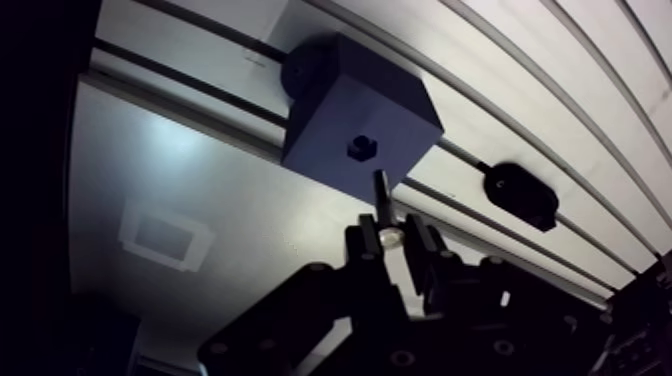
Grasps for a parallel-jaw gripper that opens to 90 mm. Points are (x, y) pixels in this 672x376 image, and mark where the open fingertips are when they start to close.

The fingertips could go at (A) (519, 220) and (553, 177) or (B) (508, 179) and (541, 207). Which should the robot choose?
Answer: A

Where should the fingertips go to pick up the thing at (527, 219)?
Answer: [[506, 220], [548, 166]]

